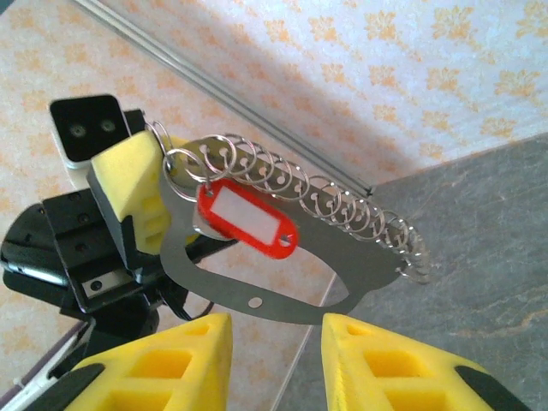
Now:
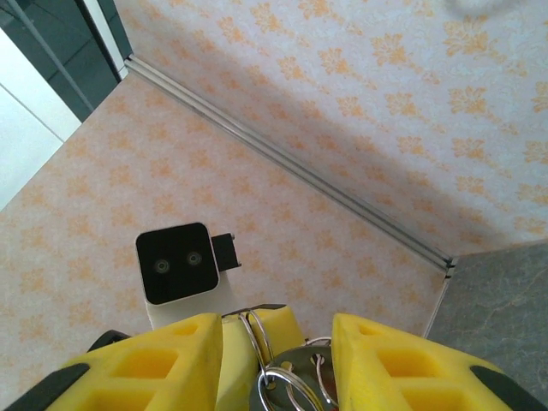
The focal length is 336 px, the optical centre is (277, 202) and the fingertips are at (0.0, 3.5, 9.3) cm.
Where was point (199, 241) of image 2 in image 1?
[111, 114]
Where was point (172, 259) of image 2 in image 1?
[88, 127]
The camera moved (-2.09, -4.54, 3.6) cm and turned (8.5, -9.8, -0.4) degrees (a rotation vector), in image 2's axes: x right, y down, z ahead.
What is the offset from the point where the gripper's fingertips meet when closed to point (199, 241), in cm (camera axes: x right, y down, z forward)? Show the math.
Match in image 1: (111, 114)
Lens distortion: small
Without the rotation = (111, 114) rotated by (-8.5, 9.8, 0.4) degrees = (181, 169)
Disparity in y = 169 - 241 = -72 px
Pixels from centre = 169 - 202 = -33 px
Depth = (focal length * move down - pixels from centre * move ahead) / disparity = (336 * (-4.54) - (-33) * 3.6) / (-72) = (-1525.44 - (-118.8)) / (-72) = -1406.64 / (-72) = 19.5 cm
Right of the camera = (x - centre x) * depth / focal length = (199 - 277) * 19.5 / 336 = -4.5 cm
Down from the camera = (y - centre y) * depth / focal length = (241 - 202) * 19.5 / 336 = 2.3 cm
Offset = (right, down, depth) - fingertips = (-4.5, 2.3, 19.5) - (0.0, 3.5, 9.3) = (-4.5, -1.2, 10.2) cm
Between the fingers? no
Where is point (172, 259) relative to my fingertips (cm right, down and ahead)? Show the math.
Match in image 1: (88, 127)
Lens distortion: small
Without the rotation = (88, 127) rotated by (-8.5, 9.8, 0.4) degrees = (161, 181)
Disparity in y = 181 - 259 = -78 px
Pixels from centre = 181 - 202 = -21 px
Depth = (focal length * move down - pixels from centre * move ahead) / disparity = (336 * (-4.54) - (-21) * 3.6) / (-78) = (-1525.44 - (-75.6)) / (-78) = -1449.84 / (-78) = 18.6 cm
Right of the camera = (x - centre x) * depth / focal length = (172 - 277) * 18.6 / 336 = -5.8 cm
Down from the camera = (y - centre y) * depth / focal length = (259 - 202) * 18.6 / 336 = 3.2 cm
Offset = (right, down, depth) - fingertips = (-5.8, 3.2, 18.6) - (0.0, 3.5, 9.3) = (-5.8, -0.3, 9.3) cm
Between the fingers? no
